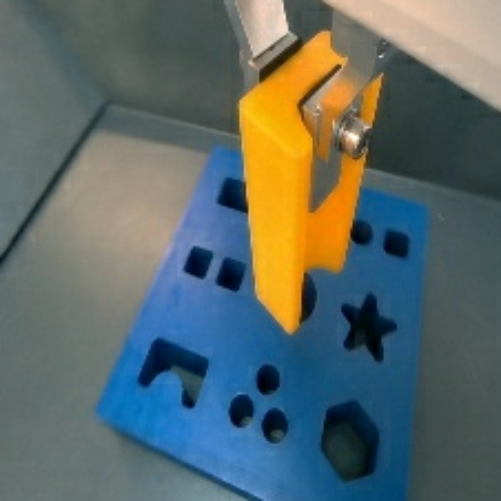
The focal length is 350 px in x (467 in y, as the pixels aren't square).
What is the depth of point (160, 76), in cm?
44.3
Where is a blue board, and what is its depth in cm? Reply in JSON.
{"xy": [313, 426], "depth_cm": 25.2}
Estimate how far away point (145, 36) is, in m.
0.41
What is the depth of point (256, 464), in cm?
24.2
